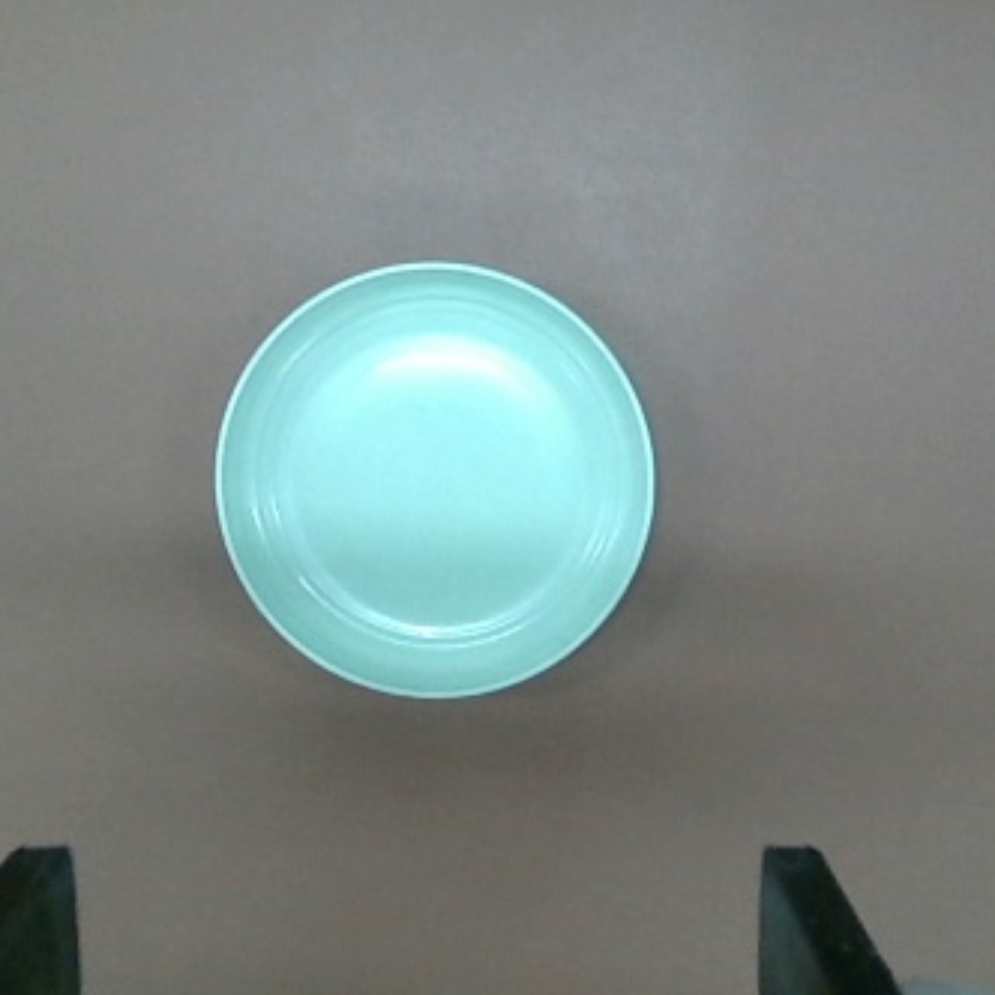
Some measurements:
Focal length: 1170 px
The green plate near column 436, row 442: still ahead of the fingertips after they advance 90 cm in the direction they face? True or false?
false
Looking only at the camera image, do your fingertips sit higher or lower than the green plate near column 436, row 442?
lower
